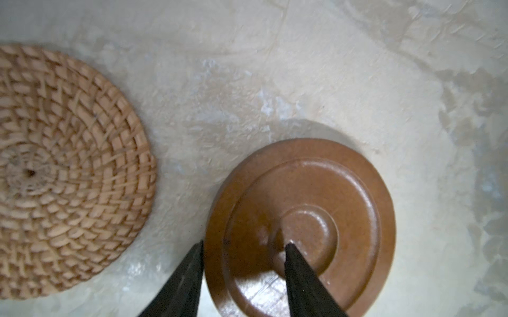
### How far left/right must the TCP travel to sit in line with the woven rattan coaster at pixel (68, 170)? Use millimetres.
Left 80 millimetres.

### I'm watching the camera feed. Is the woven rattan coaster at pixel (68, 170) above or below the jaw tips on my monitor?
Above.

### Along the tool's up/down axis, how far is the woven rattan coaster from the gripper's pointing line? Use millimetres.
Up 44 millimetres.

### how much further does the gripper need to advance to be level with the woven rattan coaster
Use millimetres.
Approx. 9 millimetres.

